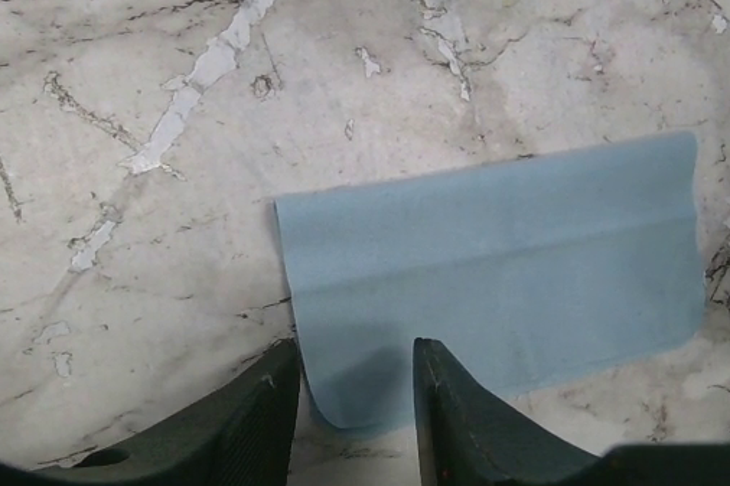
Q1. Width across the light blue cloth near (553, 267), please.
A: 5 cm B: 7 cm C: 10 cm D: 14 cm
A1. B: 7 cm

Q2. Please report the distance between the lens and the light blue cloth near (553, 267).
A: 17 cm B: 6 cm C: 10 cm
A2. A: 17 cm

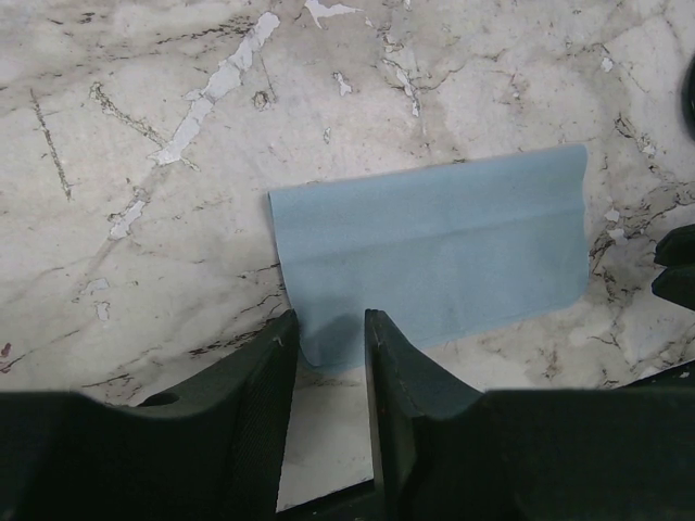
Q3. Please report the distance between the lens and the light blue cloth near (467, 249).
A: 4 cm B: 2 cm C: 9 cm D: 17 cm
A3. D: 17 cm

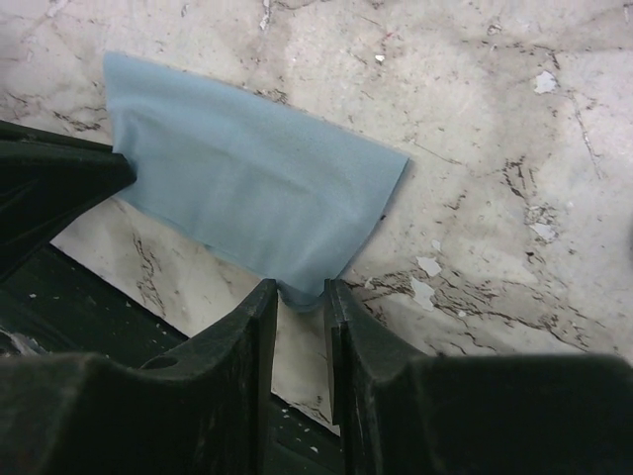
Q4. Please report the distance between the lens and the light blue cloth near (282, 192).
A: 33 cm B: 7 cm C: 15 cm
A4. C: 15 cm

